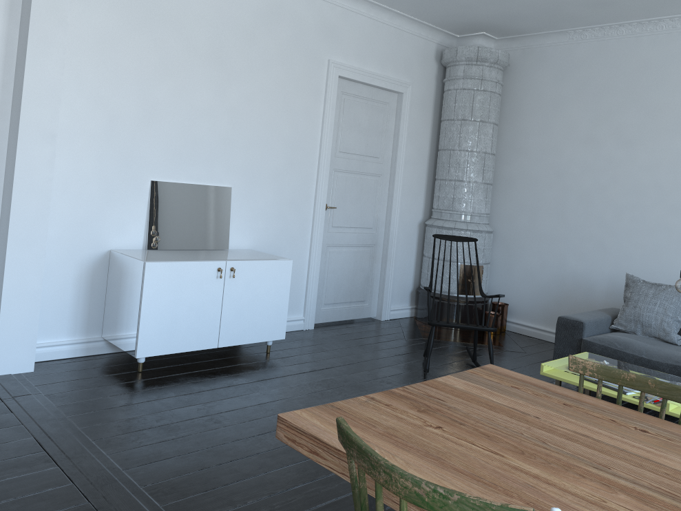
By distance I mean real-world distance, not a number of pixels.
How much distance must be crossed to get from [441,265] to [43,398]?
393 centimetres

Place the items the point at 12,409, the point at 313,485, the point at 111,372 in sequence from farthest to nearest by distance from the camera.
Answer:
1. the point at 111,372
2. the point at 12,409
3. the point at 313,485

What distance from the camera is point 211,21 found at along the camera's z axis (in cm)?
451

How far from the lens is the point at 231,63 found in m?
4.69

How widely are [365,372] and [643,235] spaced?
9.50 ft

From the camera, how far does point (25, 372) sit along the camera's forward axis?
12.6 ft

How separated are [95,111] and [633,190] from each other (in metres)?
4.61

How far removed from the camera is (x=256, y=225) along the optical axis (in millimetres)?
5109

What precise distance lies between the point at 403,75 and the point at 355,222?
63.2 inches

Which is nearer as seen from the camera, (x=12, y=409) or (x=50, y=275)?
(x=12, y=409)

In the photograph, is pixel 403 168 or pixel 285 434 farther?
pixel 403 168

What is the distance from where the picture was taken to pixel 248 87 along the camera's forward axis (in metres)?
4.83

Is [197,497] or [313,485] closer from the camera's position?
[197,497]

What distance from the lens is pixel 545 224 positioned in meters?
6.16

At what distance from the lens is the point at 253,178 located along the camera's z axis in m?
5.01

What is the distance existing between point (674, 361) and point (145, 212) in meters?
3.86

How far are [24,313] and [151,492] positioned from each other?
1.74 metres

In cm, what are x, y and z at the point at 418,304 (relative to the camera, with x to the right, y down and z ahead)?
(82, 51, 654)

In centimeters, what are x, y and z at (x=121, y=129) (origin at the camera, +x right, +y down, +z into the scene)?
(-154, -88, 418)

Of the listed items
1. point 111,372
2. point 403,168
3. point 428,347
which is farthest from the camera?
point 403,168

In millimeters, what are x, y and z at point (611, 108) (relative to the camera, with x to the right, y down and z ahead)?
(2570, -1391, 5631)

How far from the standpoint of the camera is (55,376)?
151 inches

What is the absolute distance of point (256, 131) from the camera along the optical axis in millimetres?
4955
